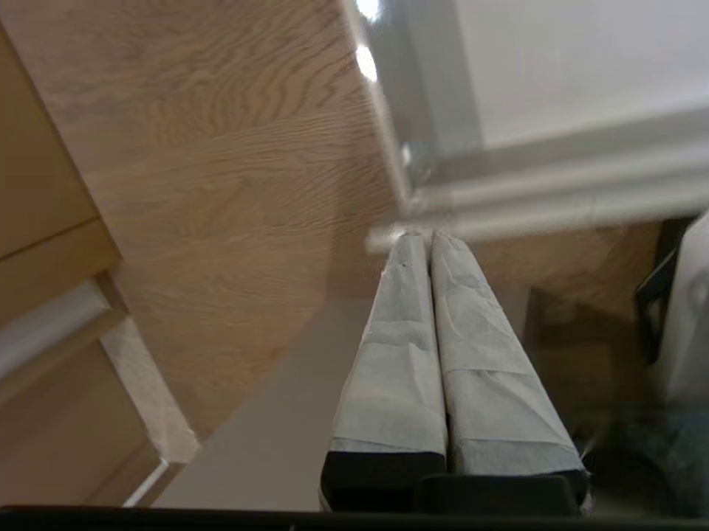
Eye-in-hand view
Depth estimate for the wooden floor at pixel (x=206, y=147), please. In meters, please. Seen from the camera, the wooden floor at pixel (x=206, y=147) lies at a depth of 1.29 m.
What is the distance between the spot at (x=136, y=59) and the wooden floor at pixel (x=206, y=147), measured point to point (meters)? Straight-line distance, the spot at (x=136, y=59) to the wooden floor at pixel (x=206, y=147): 0.27 m.
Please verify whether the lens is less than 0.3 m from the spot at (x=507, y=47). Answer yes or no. no
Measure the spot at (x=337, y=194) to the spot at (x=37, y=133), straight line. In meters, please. From the spot at (x=337, y=194) to the spot at (x=37, y=133) it is 1.00 m.
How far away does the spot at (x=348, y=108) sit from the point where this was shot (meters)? Seen from the camera, the spot at (x=348, y=108) lies at a depth of 1.09 m.
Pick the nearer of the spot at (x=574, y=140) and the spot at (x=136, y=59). The spot at (x=574, y=140) and the spot at (x=136, y=59) differ in depth, and the closer of them is the spot at (x=574, y=140).
